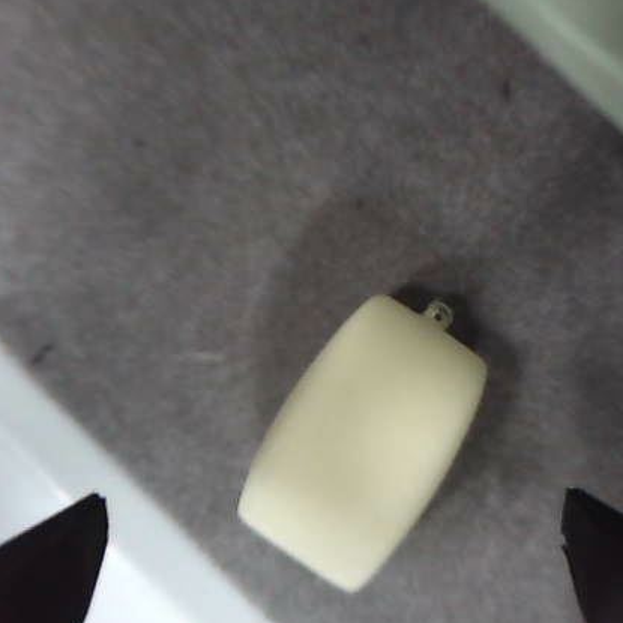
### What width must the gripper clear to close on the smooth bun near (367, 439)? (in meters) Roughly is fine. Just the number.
0.04

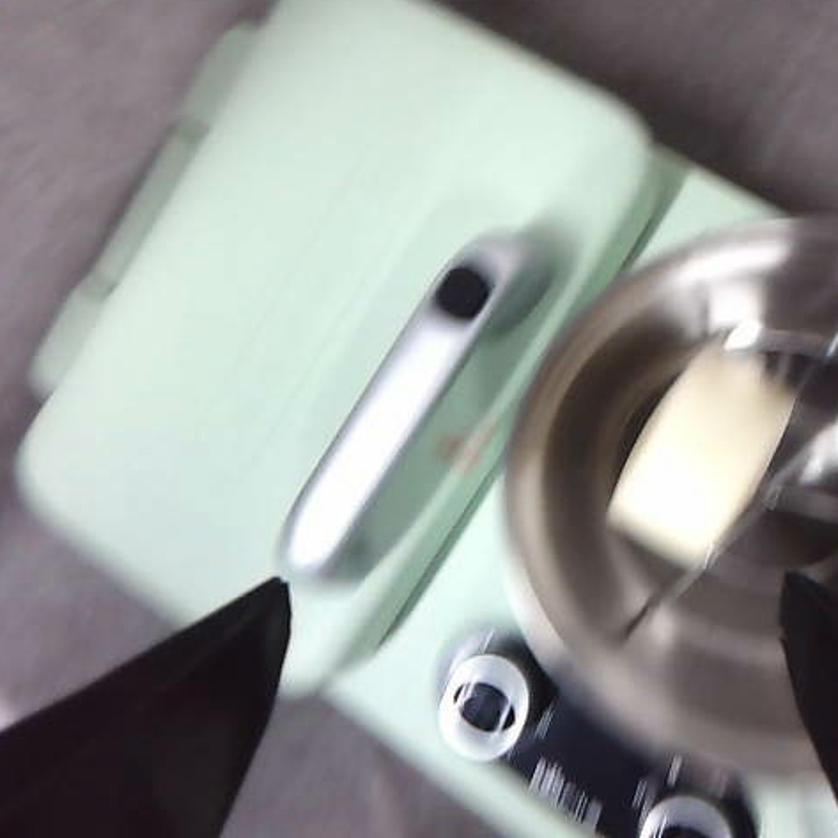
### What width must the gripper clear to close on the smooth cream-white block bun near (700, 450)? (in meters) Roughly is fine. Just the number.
0.04

